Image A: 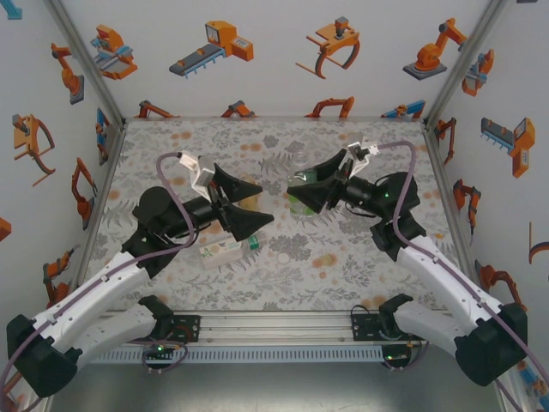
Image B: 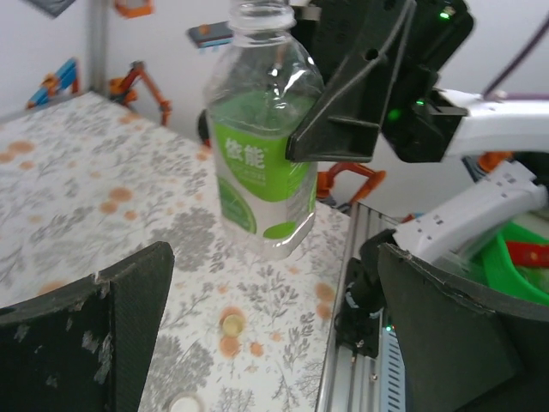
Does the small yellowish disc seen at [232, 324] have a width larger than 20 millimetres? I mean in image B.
Yes
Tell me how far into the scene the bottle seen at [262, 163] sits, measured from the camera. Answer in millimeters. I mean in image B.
180 millimetres
